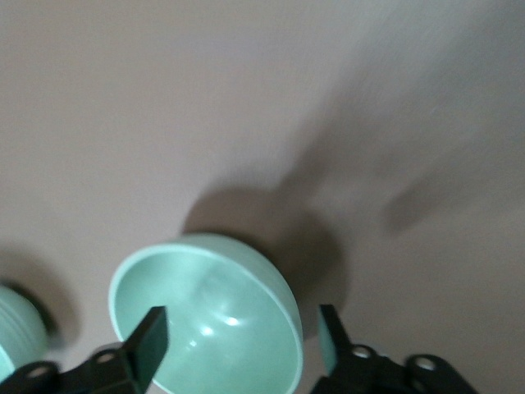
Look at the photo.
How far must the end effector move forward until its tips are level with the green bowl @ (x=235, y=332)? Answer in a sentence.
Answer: Counting only the direction the gripper points, the green bowl @ (x=235, y=332) is ahead of the jaw tips by 7.1 centimetres.
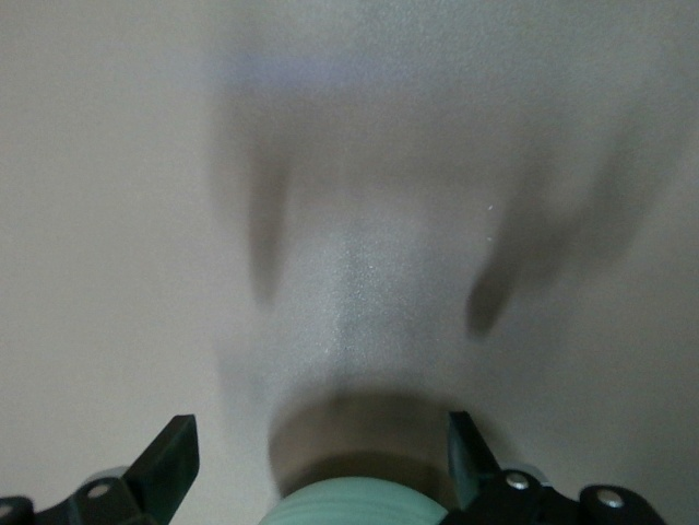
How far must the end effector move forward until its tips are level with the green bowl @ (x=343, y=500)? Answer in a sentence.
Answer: Counting only the direction the gripper points, the green bowl @ (x=343, y=500) is ahead of the jaw tips by 1.5 centimetres.
